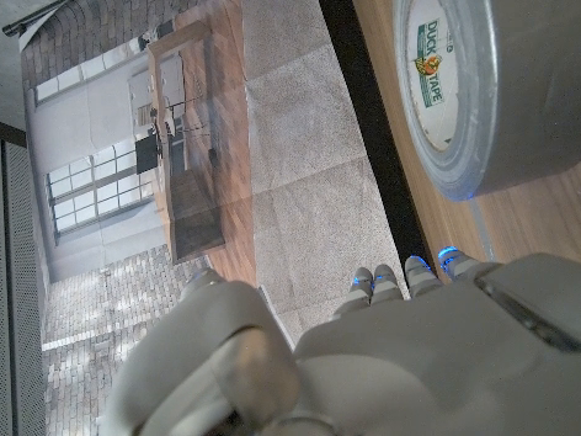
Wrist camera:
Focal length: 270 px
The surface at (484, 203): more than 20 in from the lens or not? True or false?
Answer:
False.
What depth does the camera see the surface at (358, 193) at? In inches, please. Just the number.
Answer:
19.5
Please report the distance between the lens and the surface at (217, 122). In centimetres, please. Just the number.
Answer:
61.3
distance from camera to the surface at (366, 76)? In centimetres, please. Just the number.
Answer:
57.5
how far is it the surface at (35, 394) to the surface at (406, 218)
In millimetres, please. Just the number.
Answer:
1392
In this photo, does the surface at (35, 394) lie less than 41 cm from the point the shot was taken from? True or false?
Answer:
False.
